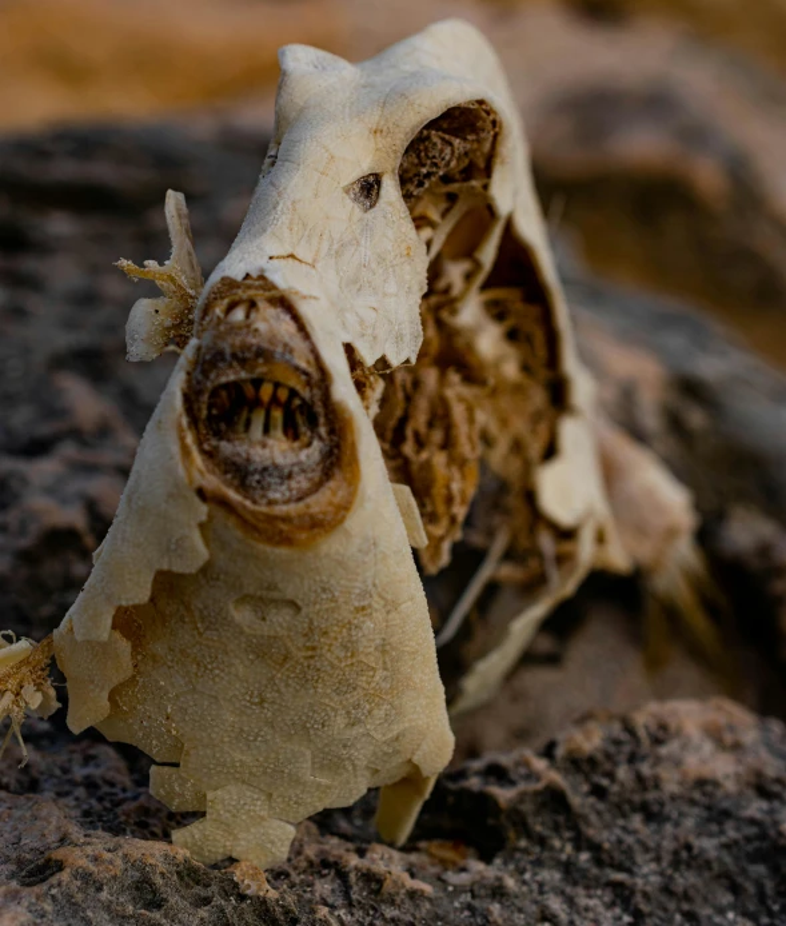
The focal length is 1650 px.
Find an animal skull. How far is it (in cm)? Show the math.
Pixel: (342, 455)
Edge pixels: (222, 855), (462, 28)
Apparent size = sqrt((462 - 222)**2 + (855 - 28)**2) = 861 px
Real size ~ 14.0 cm
Depth = focal length * real size / apparent size = 1650 * 14.0 / 861 = 26.8 cm
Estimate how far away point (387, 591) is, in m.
0.26
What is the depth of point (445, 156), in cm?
29.9
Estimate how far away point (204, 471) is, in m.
0.24
